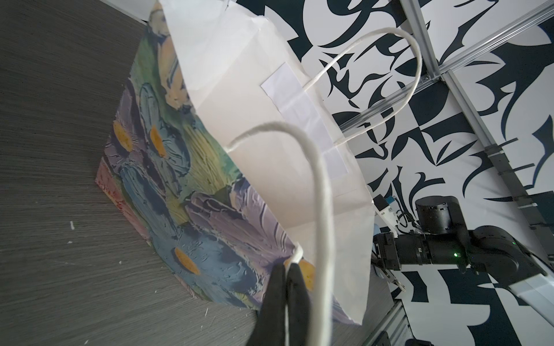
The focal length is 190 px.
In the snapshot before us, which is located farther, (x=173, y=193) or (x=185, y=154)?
(x=173, y=193)

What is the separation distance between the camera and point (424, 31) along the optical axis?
56.3 cm

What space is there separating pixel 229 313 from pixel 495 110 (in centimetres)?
95.8

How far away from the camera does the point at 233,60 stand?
0.187 meters

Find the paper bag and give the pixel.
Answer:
[239, 119]

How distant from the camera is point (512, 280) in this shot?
0.316 meters

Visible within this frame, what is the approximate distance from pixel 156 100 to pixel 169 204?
0.088 meters

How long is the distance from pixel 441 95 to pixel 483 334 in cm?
79.5

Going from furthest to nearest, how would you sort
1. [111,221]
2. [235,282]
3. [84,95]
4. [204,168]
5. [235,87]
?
[84,95] → [111,221] → [235,87] → [235,282] → [204,168]

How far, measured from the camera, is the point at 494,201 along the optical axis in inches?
25.86

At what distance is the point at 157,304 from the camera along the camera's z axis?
262 mm

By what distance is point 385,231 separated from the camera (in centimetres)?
44.7

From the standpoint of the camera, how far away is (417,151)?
31.35 inches

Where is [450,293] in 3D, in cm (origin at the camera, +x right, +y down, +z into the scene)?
(60.5, 43.7, 70.8)

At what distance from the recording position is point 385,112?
34.91 inches

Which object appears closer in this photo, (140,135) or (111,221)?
(140,135)

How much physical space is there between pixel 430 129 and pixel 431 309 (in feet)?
2.141

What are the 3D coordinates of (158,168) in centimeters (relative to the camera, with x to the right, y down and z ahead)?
(-9.2, 0.2, 14.2)
